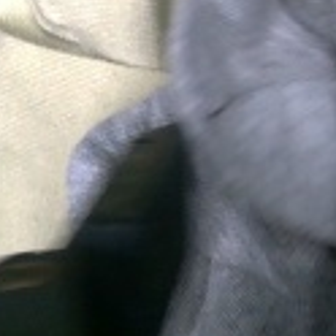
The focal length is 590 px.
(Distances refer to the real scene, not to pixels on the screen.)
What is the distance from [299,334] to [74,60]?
0.077m

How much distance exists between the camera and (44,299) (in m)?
0.066

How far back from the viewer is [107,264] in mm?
74

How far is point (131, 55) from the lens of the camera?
13.0cm

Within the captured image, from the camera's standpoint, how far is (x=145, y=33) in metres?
0.129

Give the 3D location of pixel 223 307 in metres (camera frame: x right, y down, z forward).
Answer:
(0.009, 0.023, 0.097)

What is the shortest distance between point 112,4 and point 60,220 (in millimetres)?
50

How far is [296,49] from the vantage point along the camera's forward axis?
0.105m

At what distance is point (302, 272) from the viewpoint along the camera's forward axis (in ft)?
0.316

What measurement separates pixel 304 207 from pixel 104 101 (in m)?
0.056

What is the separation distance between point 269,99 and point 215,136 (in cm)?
1.2

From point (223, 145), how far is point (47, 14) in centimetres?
5.9

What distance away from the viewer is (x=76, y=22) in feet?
0.435

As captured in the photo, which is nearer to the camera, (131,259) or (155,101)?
(131,259)

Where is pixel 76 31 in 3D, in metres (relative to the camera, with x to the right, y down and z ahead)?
(-0.019, -0.030, 0.133)

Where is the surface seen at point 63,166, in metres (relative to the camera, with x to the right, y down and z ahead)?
(-0.022, -0.001, 0.137)

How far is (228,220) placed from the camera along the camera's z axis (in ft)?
0.331

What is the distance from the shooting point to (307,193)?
9.6 cm

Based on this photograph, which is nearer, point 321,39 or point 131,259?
point 131,259

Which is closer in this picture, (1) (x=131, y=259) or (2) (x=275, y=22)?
(1) (x=131, y=259)

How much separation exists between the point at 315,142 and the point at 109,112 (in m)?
0.052
